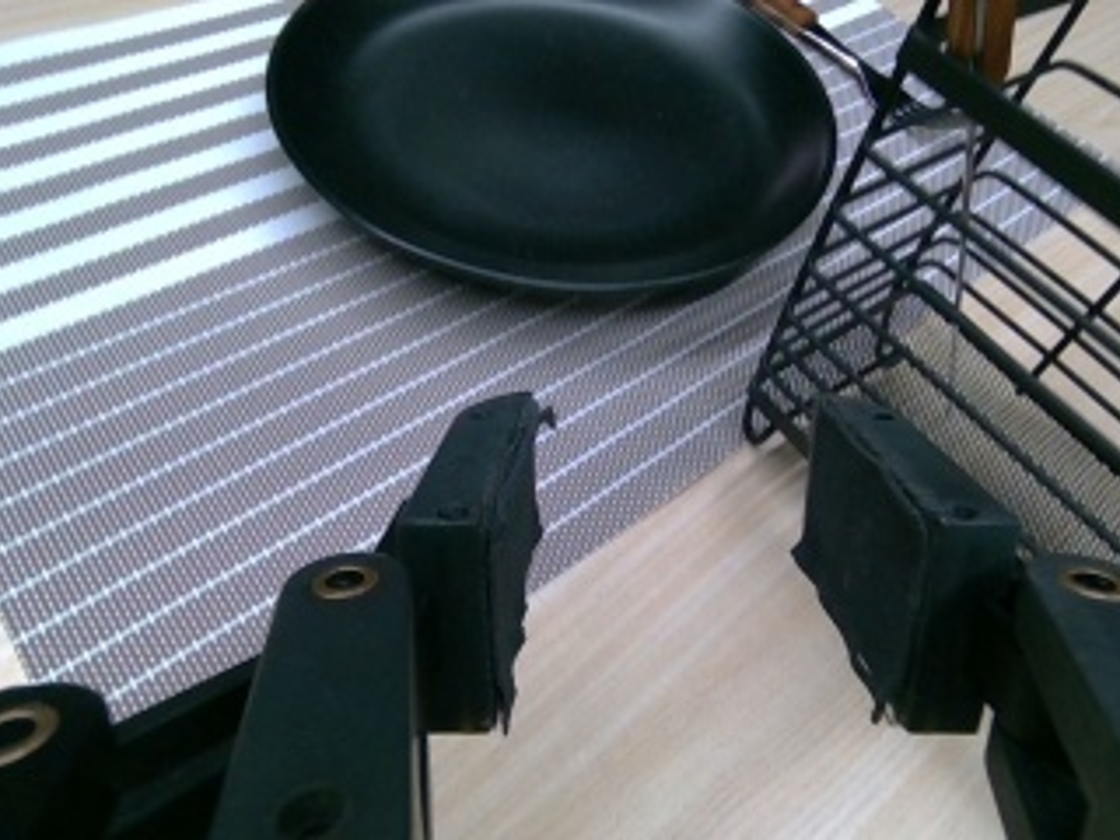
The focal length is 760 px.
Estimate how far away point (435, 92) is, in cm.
29.9
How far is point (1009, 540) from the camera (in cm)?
7.3
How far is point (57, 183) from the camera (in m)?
0.259
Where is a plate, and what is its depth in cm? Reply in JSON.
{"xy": [554, 134], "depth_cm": 29.8}
